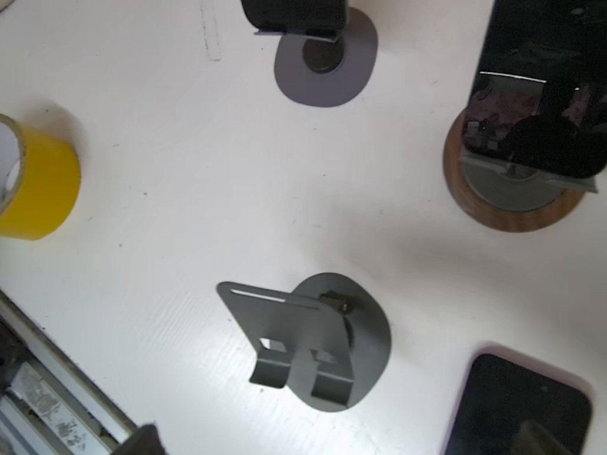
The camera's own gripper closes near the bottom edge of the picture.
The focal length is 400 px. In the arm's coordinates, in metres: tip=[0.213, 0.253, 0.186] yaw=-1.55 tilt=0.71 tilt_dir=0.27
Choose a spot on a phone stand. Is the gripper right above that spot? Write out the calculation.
Phone stand: pixel (319, 332)
Where the gripper would land: (388, 361)
Gap right in the picture ≈ -0.025 m
Gap up in the picture ≈ 0.022 m
Picture right, in the arm's axes = (cos(yaw), sin(yaw)) = (cos(-1.55), sin(-1.55)) = (0.021, -1.000)
Picture up, in the arm's axes = (-sin(yaw), cos(yaw)) = (1.000, 0.021)
Move = gap right * picture right + gap up * picture up = -0.025 * (0.021, -1.000) + 0.022 * (1.000, 0.021) = (0.021, 0.025) m
New position = tip + move = (0.213, 0.253) + (0.021, 0.025) = (0.234, 0.278) m
Length of the move = sqrt(0.021^2 + 0.025^2) = 0.033 m
Lined up (within 0.02 m)? 0.033 >= 0.02, so no
